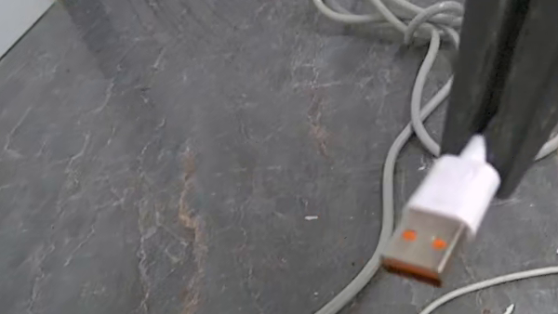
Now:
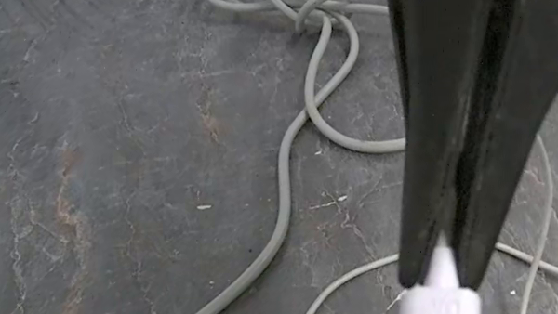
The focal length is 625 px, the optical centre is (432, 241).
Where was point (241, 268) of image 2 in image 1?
[344, 281]
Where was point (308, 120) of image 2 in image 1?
[413, 134]
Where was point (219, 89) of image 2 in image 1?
[328, 100]
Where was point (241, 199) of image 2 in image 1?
[346, 211]
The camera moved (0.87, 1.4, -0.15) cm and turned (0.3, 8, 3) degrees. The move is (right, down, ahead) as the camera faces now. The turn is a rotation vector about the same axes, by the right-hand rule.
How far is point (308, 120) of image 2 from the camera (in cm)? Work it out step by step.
In image 1: (413, 134)
Lens distortion: small, but non-square pixels can throw off triangulation
Depth ≈ 45.1 cm
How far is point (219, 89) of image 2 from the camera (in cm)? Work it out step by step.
In image 1: (328, 100)
Lens distortion: small, but non-square pixels can throw off triangulation
Depth ≈ 48.6 cm
